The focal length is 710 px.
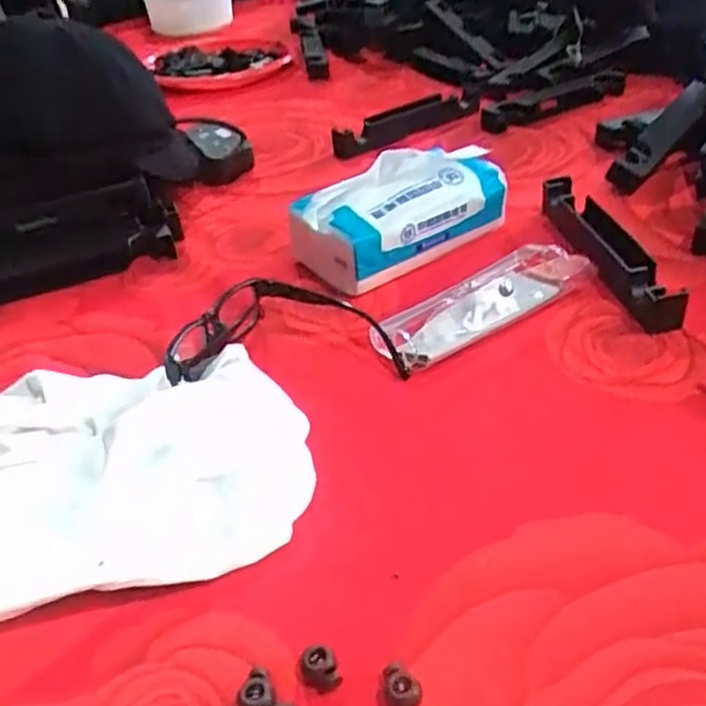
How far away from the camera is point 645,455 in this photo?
0.379 metres

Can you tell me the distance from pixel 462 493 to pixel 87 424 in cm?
21.9

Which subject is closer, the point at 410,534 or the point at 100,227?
the point at 410,534

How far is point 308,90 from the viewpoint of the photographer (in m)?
0.913

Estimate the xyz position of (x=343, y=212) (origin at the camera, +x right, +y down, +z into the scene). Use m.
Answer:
(-0.007, -0.103, 0.527)

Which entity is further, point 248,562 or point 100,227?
point 100,227

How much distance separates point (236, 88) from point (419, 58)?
25.5 cm

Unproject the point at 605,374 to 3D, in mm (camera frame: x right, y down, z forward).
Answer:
(154, 13, 436)

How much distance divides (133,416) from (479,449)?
0.191 metres

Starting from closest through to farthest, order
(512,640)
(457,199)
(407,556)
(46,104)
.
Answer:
(512,640), (407,556), (457,199), (46,104)

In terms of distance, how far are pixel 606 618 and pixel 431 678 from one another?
81 mm

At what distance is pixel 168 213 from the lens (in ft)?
2.053

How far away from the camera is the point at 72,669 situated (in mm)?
318

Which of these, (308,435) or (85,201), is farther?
(85,201)

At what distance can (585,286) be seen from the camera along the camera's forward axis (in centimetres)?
49.7

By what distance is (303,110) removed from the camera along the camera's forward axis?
841mm

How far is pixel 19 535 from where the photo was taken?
1.159 ft

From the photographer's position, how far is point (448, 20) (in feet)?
3.070

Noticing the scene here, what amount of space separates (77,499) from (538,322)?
12.08 inches

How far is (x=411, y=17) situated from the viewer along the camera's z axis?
0.953 meters

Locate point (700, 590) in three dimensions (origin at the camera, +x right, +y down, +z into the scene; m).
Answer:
(0.154, 0.105, 0.317)

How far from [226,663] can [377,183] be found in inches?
13.62

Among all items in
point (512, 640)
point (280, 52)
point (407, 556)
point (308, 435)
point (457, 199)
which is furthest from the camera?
point (280, 52)
